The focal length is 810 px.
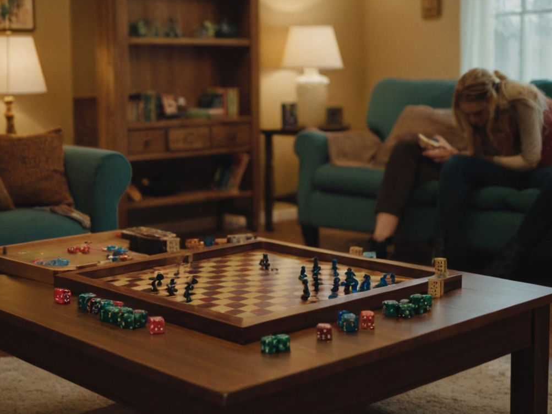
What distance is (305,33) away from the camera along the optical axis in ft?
16.4

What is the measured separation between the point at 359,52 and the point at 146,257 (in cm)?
404

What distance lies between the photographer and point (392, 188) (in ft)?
12.6

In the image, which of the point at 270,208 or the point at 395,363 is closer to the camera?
the point at 395,363

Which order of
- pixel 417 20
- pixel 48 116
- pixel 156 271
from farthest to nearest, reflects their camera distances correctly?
pixel 417 20 > pixel 48 116 > pixel 156 271

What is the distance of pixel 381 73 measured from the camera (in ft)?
19.1

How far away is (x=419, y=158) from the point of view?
3.89m

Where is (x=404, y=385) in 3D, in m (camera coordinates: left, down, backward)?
(-0.25, 0.35, -1.57)

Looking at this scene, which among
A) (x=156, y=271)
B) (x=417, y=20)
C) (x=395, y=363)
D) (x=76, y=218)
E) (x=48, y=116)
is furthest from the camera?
(x=417, y=20)

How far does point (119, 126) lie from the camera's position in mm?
4289

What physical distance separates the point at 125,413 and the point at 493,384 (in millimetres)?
1057

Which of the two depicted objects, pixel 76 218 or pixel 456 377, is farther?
pixel 76 218

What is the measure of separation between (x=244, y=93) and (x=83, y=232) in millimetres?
2078

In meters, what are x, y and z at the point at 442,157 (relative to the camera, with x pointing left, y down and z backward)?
(-0.78, -0.23, -3.82)

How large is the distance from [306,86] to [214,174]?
0.81 meters

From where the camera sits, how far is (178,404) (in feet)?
4.46

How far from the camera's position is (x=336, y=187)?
423cm

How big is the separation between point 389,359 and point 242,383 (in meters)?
0.37

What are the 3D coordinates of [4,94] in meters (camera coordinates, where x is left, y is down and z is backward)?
(1.36, -0.56, -4.01)

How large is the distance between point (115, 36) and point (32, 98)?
1.84ft

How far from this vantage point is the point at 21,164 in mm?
3318

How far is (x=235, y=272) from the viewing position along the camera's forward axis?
2.08 m

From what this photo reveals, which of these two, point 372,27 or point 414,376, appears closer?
point 414,376
